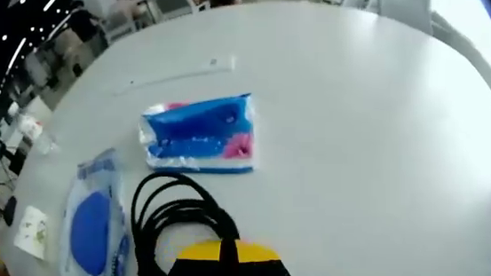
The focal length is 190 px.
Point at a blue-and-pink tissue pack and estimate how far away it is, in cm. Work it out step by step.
Location: (200, 134)
Opposite edges: (195, 103), (199, 172)
Size in pixels = sqrt((199 - 195)^2 + (172 - 103)^2) = 69 px
Real size ≈ 7.4 cm
Depth = focal length * real size / size in pixels = 190 * 7.4 / 69 = 20.4 cm
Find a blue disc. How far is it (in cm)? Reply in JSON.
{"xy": [93, 230], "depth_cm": 17.3}
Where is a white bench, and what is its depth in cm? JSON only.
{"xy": [367, 126], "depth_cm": 18.5}
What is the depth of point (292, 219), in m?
0.154
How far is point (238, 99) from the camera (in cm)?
17.6
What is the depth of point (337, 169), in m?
0.167
